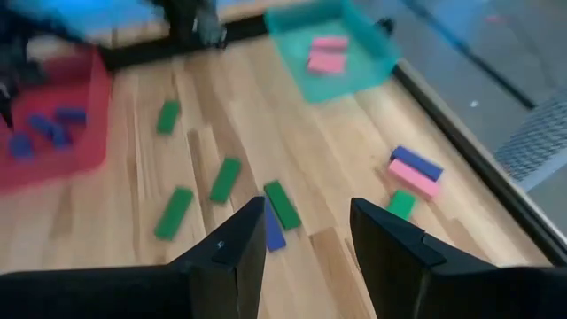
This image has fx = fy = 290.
### Say right or left: where are the gripper jaws relative to the small green rectangular block @ (402,202) in the photo?
left

### With respect to the image's vertical axis, is the blue block @ (402,154) displaced down or up from the small green rectangular block @ (402,202)?
up

### Would the gripper be moving away from the blue block @ (402,154) if it traveled left? Reply YES or NO.
YES

### Is the gripper's fingertip position short of the small green rectangular block @ (402,202) after moving 10 centimeters forward? Reply YES or NO.
YES

